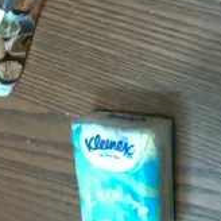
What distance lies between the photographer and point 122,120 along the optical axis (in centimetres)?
24.1

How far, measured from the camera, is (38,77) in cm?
27.9

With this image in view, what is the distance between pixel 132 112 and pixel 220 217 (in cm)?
7.7

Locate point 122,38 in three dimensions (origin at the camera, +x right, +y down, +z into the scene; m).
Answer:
(0.007, -0.040, 0.243)

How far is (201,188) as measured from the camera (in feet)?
0.812

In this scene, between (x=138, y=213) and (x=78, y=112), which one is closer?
(x=138, y=213)

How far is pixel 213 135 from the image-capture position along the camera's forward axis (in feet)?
0.768

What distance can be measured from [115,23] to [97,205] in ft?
0.336

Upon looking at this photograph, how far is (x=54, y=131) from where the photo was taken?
286 mm

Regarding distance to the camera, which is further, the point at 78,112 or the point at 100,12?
the point at 78,112

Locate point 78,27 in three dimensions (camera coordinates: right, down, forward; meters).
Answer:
(-0.018, -0.048, 0.254)

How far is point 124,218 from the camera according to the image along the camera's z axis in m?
0.246

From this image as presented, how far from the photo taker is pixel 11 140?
30.7 centimetres

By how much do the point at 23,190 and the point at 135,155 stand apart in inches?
4.65

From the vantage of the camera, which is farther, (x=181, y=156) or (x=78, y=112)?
(x=78, y=112)

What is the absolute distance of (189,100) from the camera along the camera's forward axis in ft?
0.770

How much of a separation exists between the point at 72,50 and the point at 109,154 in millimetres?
68
